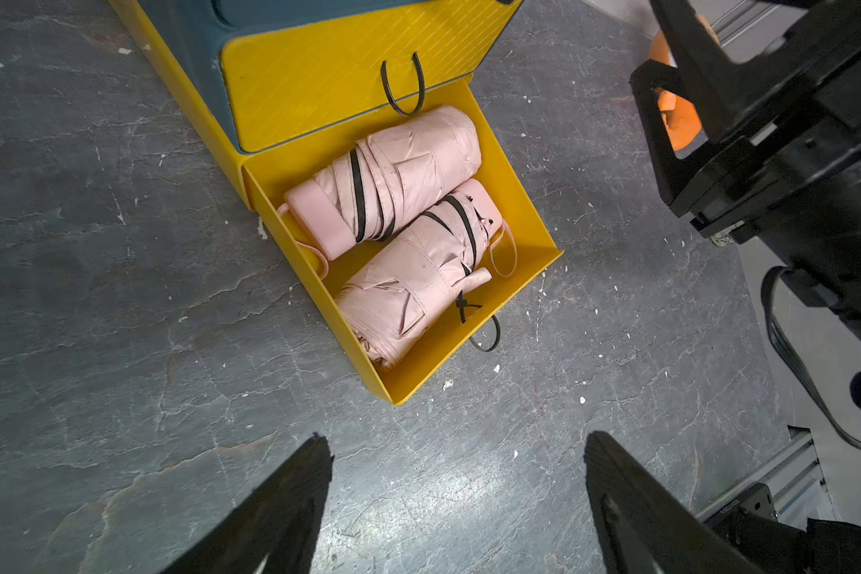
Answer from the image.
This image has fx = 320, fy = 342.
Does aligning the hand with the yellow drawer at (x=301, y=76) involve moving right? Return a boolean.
False
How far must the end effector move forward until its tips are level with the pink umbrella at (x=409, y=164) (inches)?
8 in forward.
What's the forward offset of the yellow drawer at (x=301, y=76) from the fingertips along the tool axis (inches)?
4 in from the fingertips.
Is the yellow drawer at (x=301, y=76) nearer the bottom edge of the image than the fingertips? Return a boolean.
False.
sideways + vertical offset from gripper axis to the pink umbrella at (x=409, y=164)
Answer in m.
Move the gripper 0.04 m left and 0.05 m up.
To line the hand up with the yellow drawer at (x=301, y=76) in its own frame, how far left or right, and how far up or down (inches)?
You'd move 3 in left and 4 in up.
